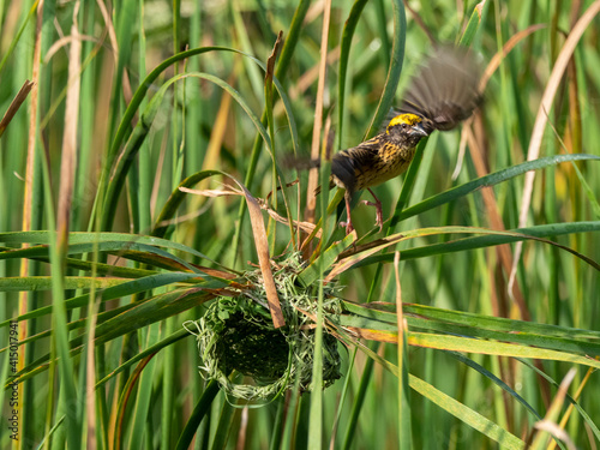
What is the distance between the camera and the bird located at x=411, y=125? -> Approx. 29.8 in.
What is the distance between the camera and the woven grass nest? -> Approx. 26.1 in.
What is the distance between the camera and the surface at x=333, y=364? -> Approx. 25.5 in.
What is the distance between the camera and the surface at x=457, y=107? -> Approx. 27.8 in.
